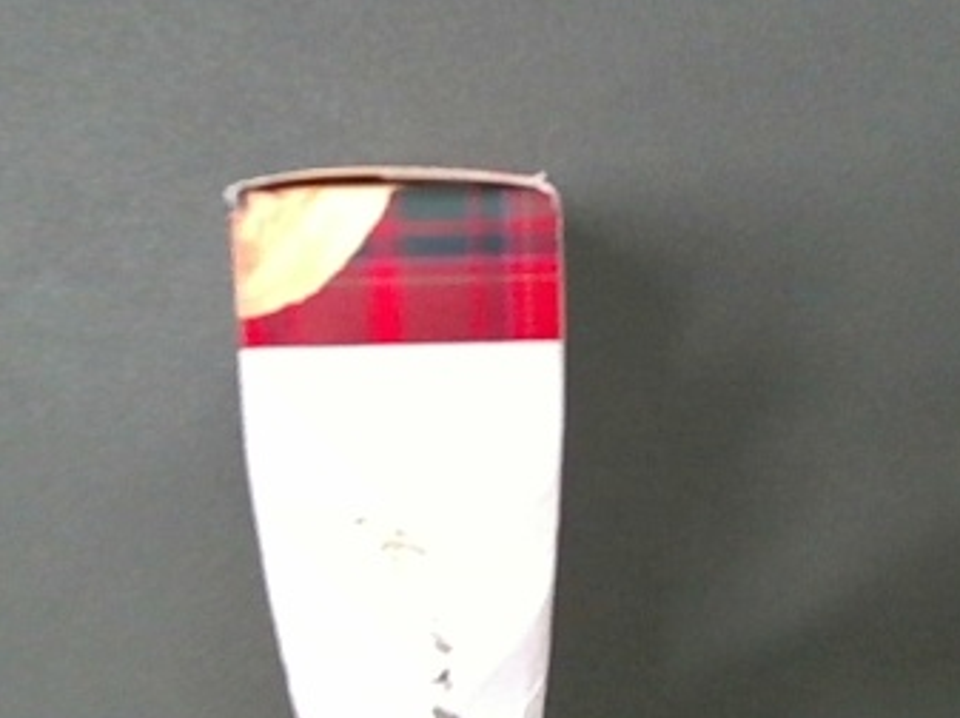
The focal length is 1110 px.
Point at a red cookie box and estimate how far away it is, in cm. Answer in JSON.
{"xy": [408, 602], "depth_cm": 12.3}
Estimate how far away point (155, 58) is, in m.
0.202
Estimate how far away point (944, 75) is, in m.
0.205
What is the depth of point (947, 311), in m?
0.213
